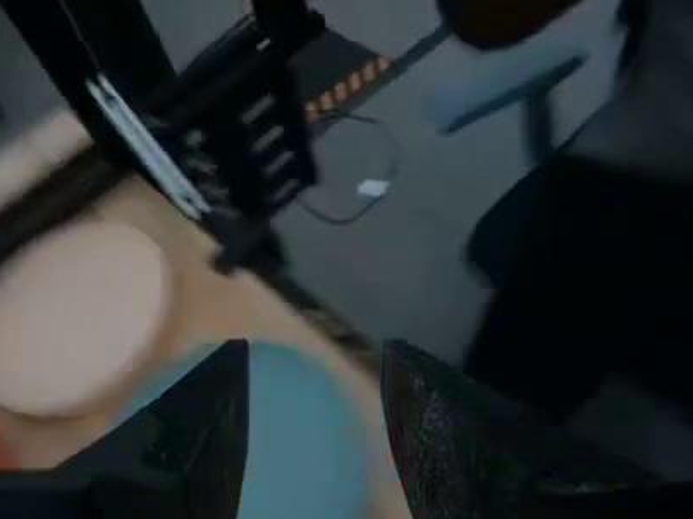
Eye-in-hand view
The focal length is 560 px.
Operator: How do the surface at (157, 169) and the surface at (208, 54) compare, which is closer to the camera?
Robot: The surface at (157, 169)
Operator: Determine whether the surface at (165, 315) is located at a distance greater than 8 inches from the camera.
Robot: Yes
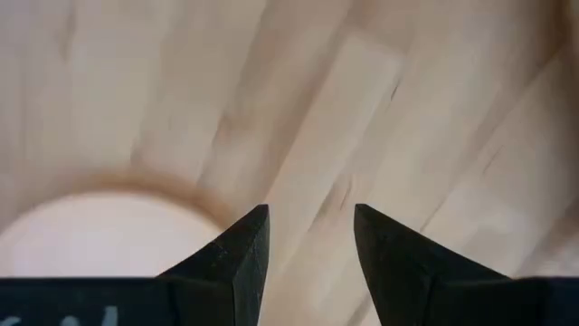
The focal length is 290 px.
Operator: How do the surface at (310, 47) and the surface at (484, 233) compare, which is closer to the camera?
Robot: The surface at (310, 47)
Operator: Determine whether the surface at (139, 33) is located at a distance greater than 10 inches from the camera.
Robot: No
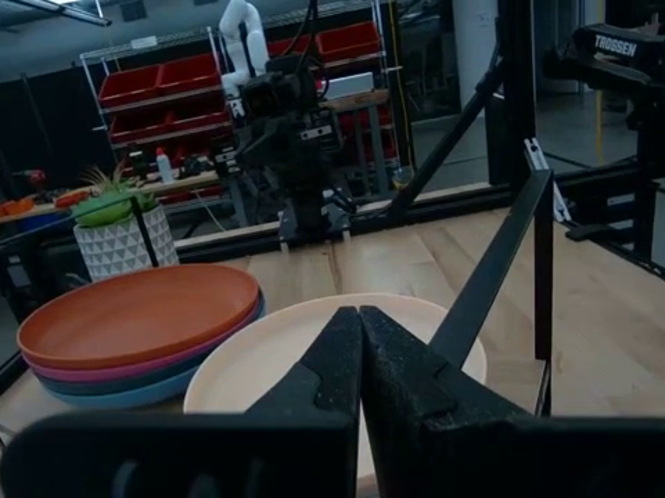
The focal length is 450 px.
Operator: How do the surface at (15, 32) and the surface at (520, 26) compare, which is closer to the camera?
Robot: The surface at (520, 26)
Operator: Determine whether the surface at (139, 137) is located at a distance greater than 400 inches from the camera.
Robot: No
